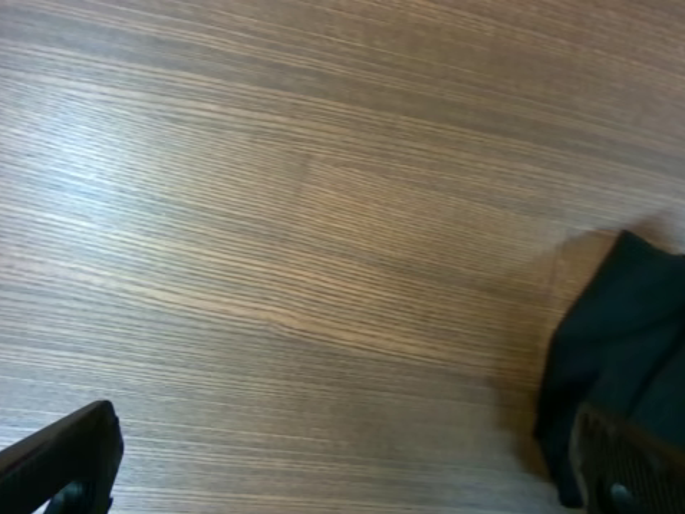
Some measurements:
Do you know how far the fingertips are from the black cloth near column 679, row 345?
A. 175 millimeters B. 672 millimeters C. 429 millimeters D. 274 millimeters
D

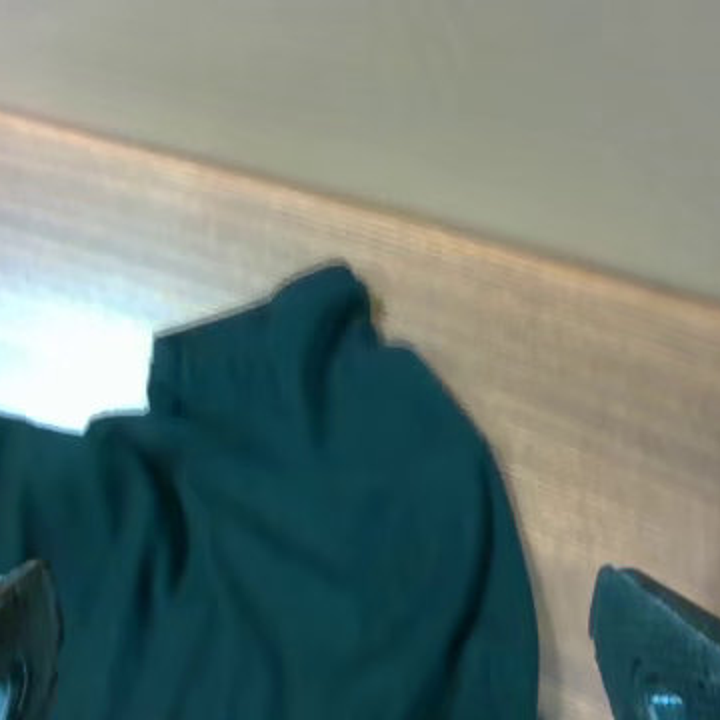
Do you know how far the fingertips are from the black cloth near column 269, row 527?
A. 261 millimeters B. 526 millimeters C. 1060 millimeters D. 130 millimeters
A

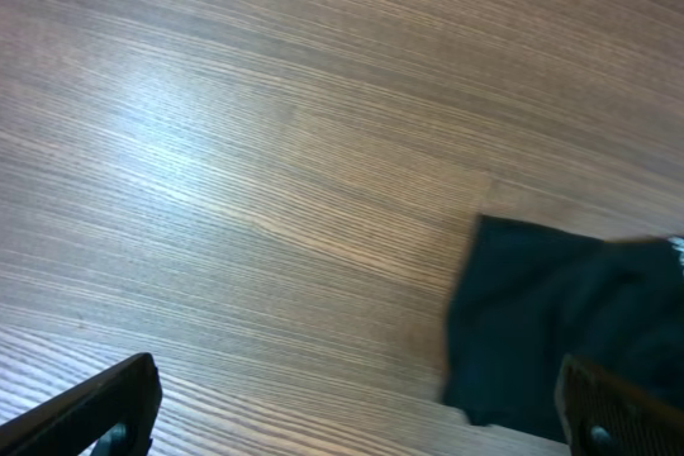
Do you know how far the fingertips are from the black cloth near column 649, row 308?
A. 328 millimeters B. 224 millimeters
A

